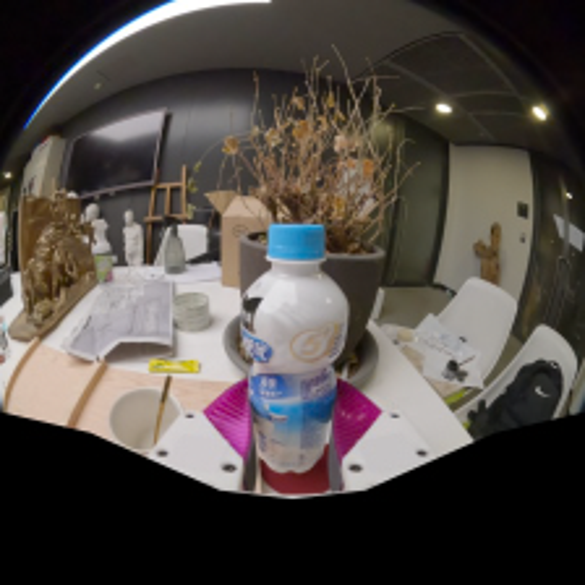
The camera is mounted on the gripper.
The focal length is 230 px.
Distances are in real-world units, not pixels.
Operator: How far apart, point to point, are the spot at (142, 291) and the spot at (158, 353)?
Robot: That's roughly 30.3 cm.
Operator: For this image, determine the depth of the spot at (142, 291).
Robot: I'd estimate 55.3 cm.
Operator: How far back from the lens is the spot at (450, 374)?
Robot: I'd say 68.8 cm.
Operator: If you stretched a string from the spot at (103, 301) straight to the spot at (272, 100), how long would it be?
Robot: About 250.7 cm.
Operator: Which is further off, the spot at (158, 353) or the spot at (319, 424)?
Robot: The spot at (158, 353) is the more distant one.
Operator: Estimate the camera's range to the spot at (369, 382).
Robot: It's about 34.5 cm away.
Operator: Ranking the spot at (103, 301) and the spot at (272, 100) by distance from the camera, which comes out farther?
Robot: Farther: the spot at (272, 100)
